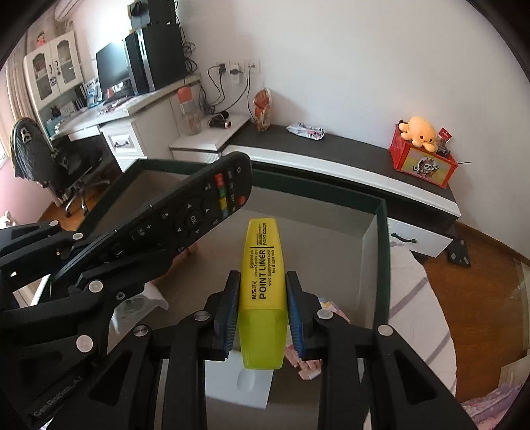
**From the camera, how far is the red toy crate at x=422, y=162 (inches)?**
26.6 inches

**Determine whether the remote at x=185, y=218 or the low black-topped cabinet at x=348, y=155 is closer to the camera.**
The remote

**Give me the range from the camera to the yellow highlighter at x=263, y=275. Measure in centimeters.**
10.7 centimeters

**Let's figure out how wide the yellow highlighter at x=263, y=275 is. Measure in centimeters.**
2.3 centimeters

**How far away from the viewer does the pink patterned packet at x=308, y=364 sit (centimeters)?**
10.7 centimeters

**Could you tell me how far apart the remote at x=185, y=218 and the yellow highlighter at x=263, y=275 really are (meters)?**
0.052 meters

